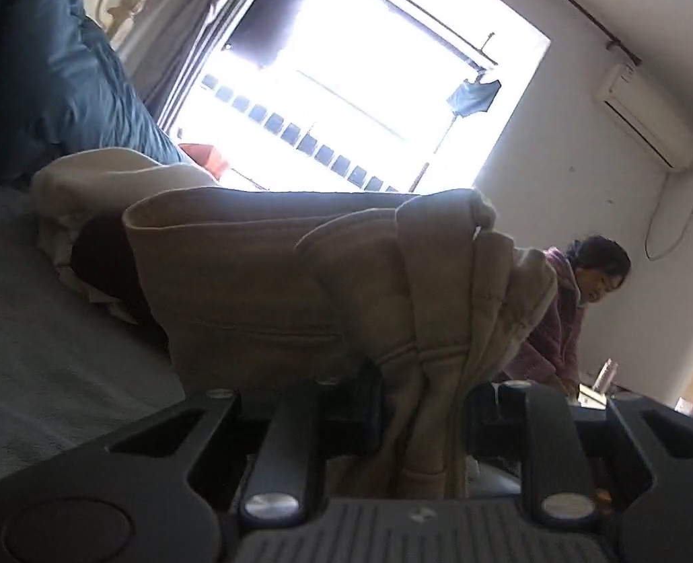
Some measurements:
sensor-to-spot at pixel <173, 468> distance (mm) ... 72
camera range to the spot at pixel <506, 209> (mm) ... 2718
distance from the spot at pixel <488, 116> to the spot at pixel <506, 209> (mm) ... 570
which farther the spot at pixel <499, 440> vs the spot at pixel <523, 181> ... spot at pixel <523, 181>
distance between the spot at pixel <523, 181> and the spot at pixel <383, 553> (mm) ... 2907
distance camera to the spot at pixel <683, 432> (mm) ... 72
